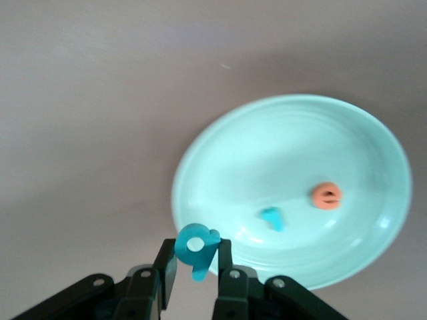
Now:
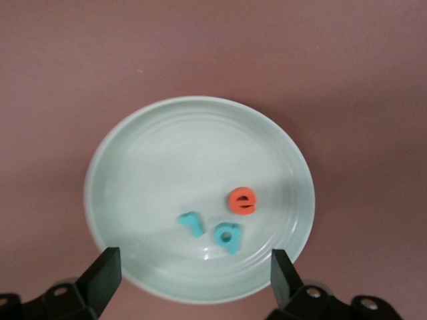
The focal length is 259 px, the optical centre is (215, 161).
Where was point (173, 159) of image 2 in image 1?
[257, 157]
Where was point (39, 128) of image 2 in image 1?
[118, 130]
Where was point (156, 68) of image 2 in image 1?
[242, 63]
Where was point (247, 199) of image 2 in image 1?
[332, 194]
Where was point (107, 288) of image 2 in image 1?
on the gripper
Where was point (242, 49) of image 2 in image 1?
[339, 38]
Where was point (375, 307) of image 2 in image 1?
on the gripper
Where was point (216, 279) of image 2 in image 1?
[295, 269]
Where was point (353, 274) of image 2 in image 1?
out of view
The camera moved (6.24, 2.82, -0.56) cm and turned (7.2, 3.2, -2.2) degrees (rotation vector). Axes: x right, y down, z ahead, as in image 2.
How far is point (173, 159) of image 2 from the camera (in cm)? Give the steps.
In image 1: (257, 157)
Lens distortion: small
Corrected for the turn = (257, 157) rotated by (-7.2, -3.2, 2.2) degrees = (242, 191)
Shift in x = 242 − 173 = 69 px
Pixels from centre = 242 − 215 = 27 px
Depth = (focal length × move right − pixels from centre × move ahead) ÷ shift = (259 × 6.24 − 27 × (-0.56)) ÷ 69 = (1616.16 − (-15.12)) ÷ 69 = 1631.28 ÷ 69 = 23.6 cm
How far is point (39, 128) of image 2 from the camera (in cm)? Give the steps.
In image 1: (118, 130)
Lens distortion: small
Corrected for the turn = (118, 130) rotated by (-7.2, -3.2, 2.2) degrees = (103, 158)
Shift in x = 103 − 39 = 64 px
Pixels from centre = 103 − 215 = -112 px
Depth = (focal length × move right − pixels from centre × move ahead) ÷ shift = (259 × 6.24 − (-112) × (-0.56)) ÷ 64 = (1616.16 − 62.72) ÷ 64 = 1553.44 ÷ 64 = 24.3 cm
